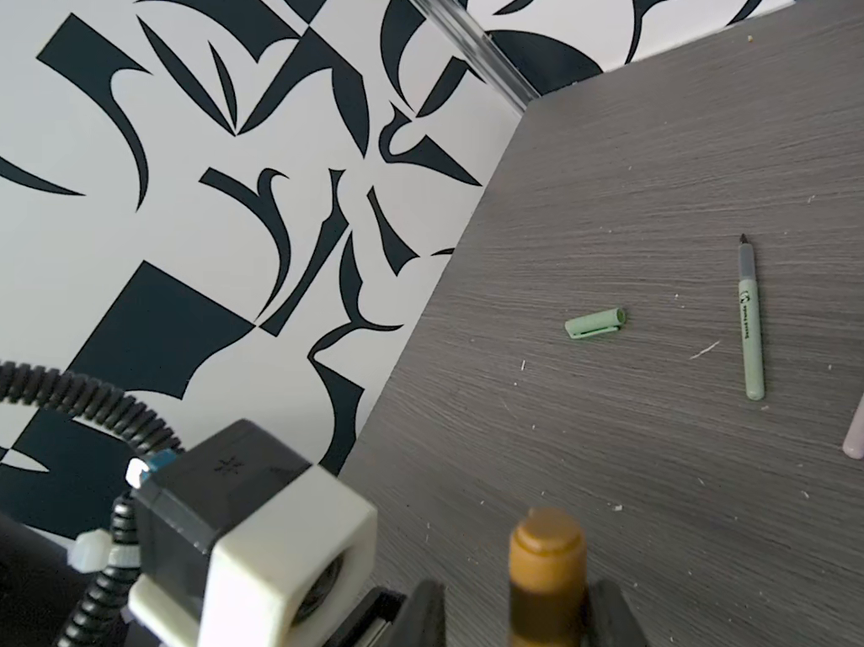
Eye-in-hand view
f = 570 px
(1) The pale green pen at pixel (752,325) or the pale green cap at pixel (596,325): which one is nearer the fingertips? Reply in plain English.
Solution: the pale green pen
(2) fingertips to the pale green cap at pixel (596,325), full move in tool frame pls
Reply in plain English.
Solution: Shift 0.071 m to the right, 0.156 m down and 0.348 m forward.
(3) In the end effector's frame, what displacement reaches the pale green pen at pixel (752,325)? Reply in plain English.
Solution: The TCP reaches the pale green pen at pixel (752,325) after a tool-frame translation of 0.156 m to the right, 0.101 m down and 0.253 m forward.
